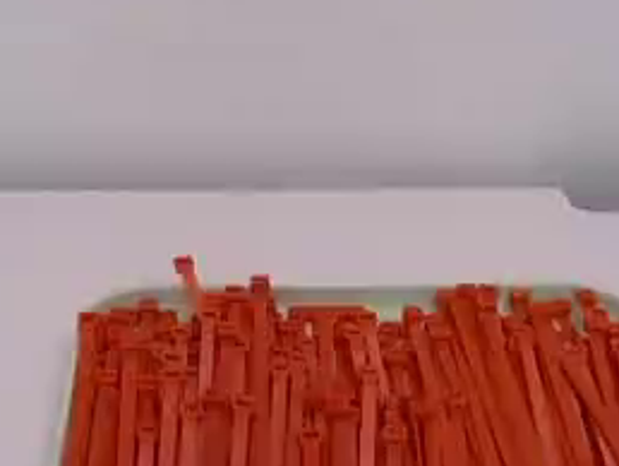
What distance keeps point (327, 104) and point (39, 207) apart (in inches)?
7.17

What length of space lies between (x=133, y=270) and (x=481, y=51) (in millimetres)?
247

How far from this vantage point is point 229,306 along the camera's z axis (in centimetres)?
42.9

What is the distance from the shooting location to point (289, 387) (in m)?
0.387

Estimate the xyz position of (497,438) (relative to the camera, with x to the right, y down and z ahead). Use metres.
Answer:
(0.073, 0.080, 0.368)

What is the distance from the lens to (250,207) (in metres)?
0.546

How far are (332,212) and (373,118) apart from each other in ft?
0.239

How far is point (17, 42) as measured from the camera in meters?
0.535

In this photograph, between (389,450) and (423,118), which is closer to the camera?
(389,450)

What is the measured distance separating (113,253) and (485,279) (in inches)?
7.69

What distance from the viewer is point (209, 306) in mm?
425

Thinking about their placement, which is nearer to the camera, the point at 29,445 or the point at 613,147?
the point at 29,445

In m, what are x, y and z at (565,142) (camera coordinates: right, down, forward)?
(0.159, -0.056, 0.603)

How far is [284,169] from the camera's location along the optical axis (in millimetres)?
592

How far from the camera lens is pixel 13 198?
0.539 meters

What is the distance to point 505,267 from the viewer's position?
0.504 m

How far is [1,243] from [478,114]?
29.5 cm

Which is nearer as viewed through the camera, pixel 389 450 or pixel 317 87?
pixel 389 450

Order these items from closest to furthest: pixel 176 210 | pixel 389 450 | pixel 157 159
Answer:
pixel 389 450 < pixel 176 210 < pixel 157 159

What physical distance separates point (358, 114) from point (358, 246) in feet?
0.338

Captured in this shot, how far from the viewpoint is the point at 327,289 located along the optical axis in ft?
1.503

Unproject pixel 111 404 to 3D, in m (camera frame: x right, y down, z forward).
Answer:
(-0.080, 0.069, 0.372)

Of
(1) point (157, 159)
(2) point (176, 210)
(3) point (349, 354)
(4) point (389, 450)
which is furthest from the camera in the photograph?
(1) point (157, 159)
